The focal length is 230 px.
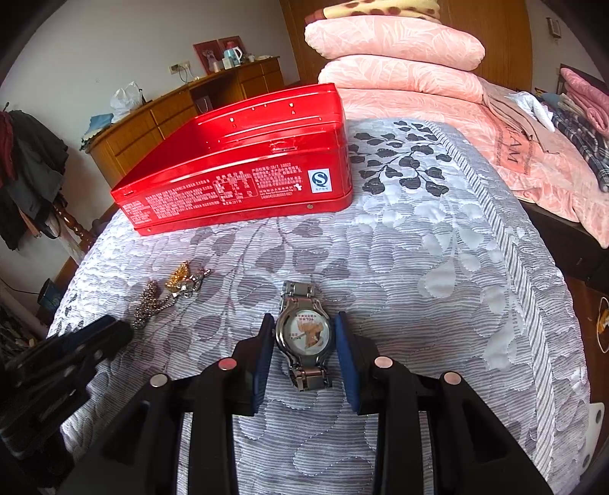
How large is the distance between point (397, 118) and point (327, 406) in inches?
15.05

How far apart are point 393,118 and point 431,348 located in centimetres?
34.3

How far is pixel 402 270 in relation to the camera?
13.8cm

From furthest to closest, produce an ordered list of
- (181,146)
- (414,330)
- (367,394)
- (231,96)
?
(231,96)
(181,146)
(414,330)
(367,394)

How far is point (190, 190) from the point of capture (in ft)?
0.575

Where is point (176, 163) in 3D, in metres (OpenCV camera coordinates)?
(-0.191, -0.144, 0.293)

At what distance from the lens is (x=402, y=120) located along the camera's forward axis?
0.295 meters

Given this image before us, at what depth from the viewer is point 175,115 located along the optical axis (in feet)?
4.205

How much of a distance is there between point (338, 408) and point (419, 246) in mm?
114

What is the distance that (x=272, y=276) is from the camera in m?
0.156

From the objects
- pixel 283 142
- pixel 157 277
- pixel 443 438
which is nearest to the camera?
pixel 443 438

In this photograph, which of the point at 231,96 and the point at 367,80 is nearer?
the point at 367,80

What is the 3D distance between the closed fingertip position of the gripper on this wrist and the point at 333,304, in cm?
1.9

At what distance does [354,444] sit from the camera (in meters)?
0.082

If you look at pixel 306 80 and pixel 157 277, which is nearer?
pixel 157 277

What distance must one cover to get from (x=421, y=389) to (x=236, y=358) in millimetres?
69

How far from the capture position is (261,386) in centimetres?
7.7

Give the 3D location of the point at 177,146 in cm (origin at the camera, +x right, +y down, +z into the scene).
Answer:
(-19.4, -17.2, 29.0)

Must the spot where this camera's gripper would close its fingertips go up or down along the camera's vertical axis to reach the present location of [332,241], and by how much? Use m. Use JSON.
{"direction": "up", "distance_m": 0.049}

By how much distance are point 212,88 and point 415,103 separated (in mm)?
1953

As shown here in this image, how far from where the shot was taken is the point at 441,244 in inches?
5.63

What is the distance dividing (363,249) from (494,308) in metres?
0.097

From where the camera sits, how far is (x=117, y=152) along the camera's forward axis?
1.003 meters

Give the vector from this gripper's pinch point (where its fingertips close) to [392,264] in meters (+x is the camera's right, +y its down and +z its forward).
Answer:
(0.055, -0.033, 0.013)

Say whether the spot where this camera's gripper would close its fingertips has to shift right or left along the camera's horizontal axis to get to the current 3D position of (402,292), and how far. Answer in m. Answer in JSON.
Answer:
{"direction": "right", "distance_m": 0.056}

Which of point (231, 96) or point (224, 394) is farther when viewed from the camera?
point (231, 96)

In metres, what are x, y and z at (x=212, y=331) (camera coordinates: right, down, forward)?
(-0.058, 0.046, 0.137)
